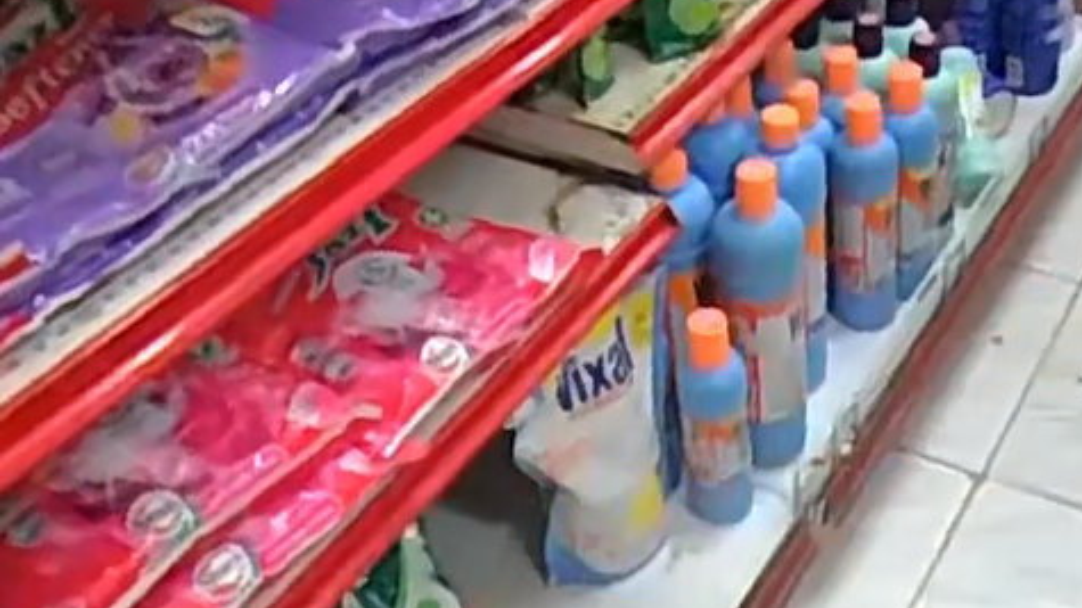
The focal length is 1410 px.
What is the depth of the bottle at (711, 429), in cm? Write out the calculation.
Endpoints: (708, 306), (721, 526)
True span ≈ 16.5 cm
Apparent span = √((721 - 708)² + (526 - 306)²) = 220 px
Depth = focal length × true span / apparent span = 1410 × 16.5 / 220 = 105.8 cm
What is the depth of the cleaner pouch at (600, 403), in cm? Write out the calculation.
Endpoints: (618, 300), (618, 580)
True span ≈ 20.2 cm
Apparent span = 580 - 300 = 280 px
Depth = focal length × true span / apparent span = 1410 × 20.2 / 280 = 101.7 cm
